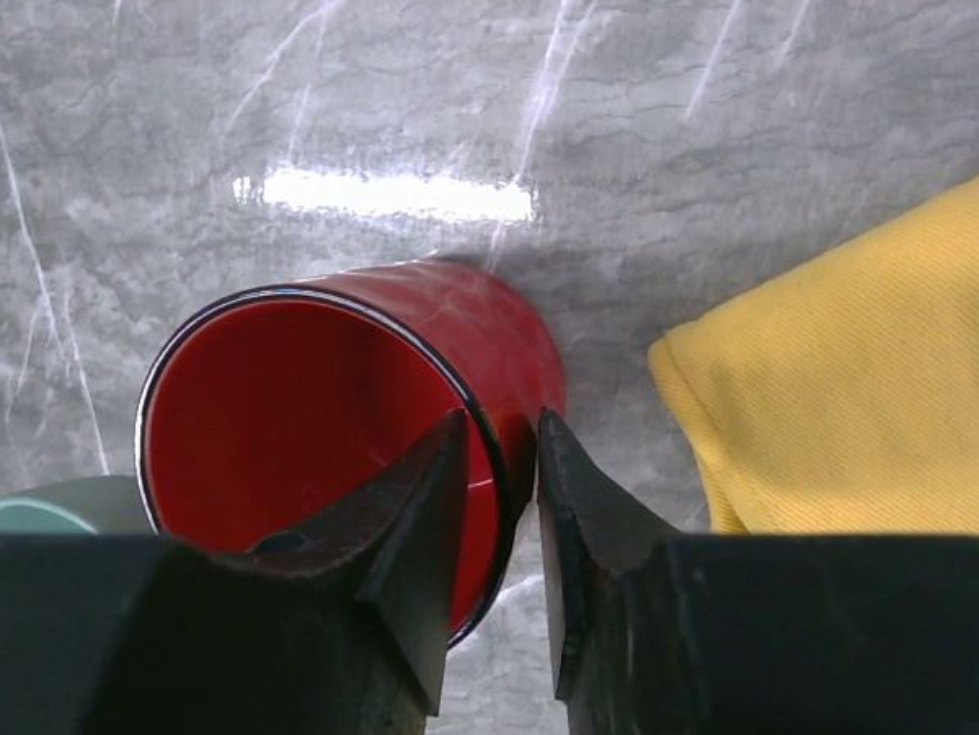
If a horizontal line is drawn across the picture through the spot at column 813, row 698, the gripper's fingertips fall above it.
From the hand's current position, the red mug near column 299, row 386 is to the left.
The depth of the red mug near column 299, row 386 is 182 mm.
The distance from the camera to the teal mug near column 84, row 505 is 193 mm.
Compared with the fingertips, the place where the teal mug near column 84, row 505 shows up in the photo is lower.
